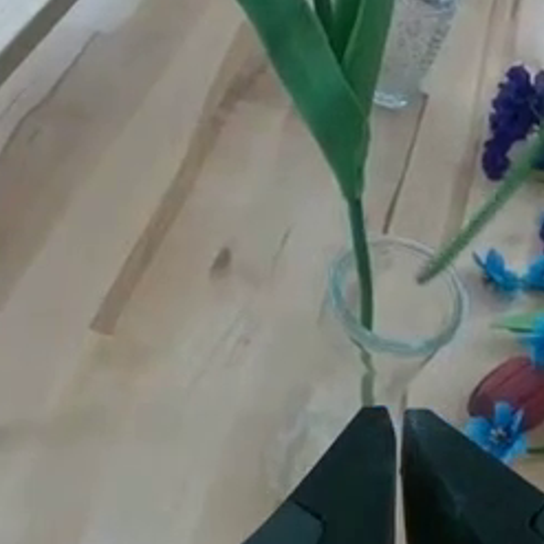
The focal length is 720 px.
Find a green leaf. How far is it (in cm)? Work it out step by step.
Location: (287, 25)
Opposite edges: (268, 56), (320, 26)
Size in pixels = sqrt((320 - 268)^2 + (56 - 26)^2) = 60 px
True size ≈ 1.4 cm
Depth = focal length * true size / size in pixels = 720 * 1.4 / 60 = 16.8 cm
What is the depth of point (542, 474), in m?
0.340
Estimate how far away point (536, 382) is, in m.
0.324
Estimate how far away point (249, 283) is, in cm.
36.8
